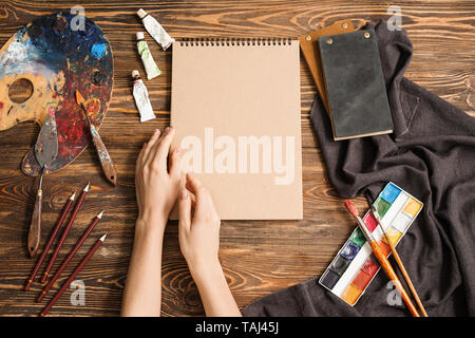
How far away from the viewer does the watercolor paint set located at (360, 250) sit in millimetres? A rough figure will do. Digits only. Answer: 761
From this photo, how wide is the black chalkboard notepad located at (355, 85) in millimetres? A rough figure will do. Digits only. Answer: 93
How long is the palette knife located at (45, 163), measured along its longest visible side in millimetres? A rough figure will do. Digits only. Answer: 250
Could you tell me the width of the blank beige paper page located at (241, 126) in millimetres? A rough figure will do. Digits only. Answer: 216
In this image, is the watercolor paint set located at (360, 250) narrower than 36 millimetres? Answer: No.
